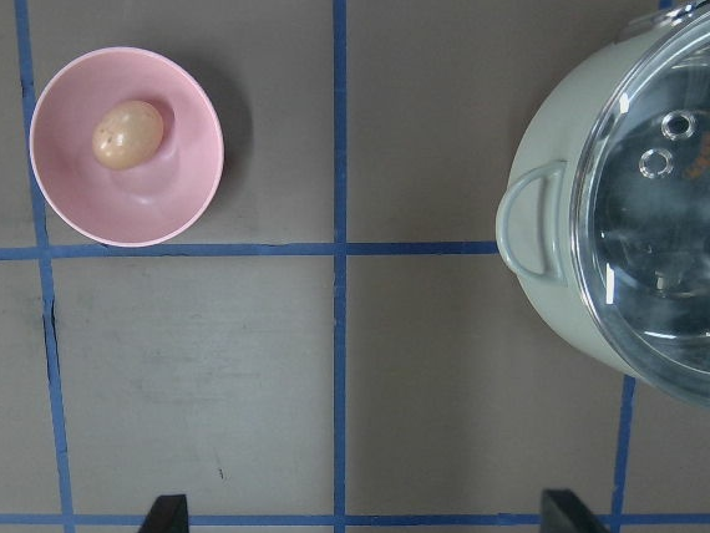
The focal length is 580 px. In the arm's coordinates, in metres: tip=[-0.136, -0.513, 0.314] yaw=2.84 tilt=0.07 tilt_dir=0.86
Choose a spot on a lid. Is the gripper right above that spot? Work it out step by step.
Lid: at (642, 184)
Spot straight below the gripper: (340, 305)
Error right in the picture: about 0.214 m
Error up in the picture: about 0.094 m
Picture right, in the arm's axes = (cos(yaw), sin(yaw)) = (cos(2.84), sin(2.84)) = (-0.955, 0.297)
Picture up, in the arm's axes = (-sin(yaw), cos(yaw)) = (-0.297, -0.955)
Move = error right * picture right + error up * picture up = 0.214 * (-0.955, 0.297) + 0.094 * (-0.297, -0.955) = (-0.232, -0.026) m
New position = tip + move = (-0.136, -0.513) + (-0.232, -0.026) = (-0.368, -0.539) m
Length of the move = sqrt((-0.232)^2 + (-0.026)^2) = 0.233 m
Lined up (within 0.02 m)? 0.233 >= 0.02, so no
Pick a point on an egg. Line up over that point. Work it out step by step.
Egg: at (127, 136)
Spot straight below the gripper: (340, 305)
Error right in the picture: about -0.159 m
Error up in the picture: about 0.133 m
Picture right, in the arm's axes = (cos(yaw), sin(yaw)) = (cos(2.84), sin(2.84)) = (-0.955, 0.297)
Picture up, in the arm's axes = (-sin(yaw), cos(yaw)) = (-0.297, -0.955)
Move = error right * picture right + error up * picture up = -0.159 * (-0.955, 0.297) + 0.133 * (-0.297, -0.955) = (0.112, -0.174) m
New position = tip + move = (-0.136, -0.513) + (0.112, -0.174) = (-0.024, -0.687) m
Length of the move = sqrt(0.112^2 + (-0.174)^2) = 0.207 m
Lined up before the move (within 0.02 m)? 0.207 >= 0.02, so no
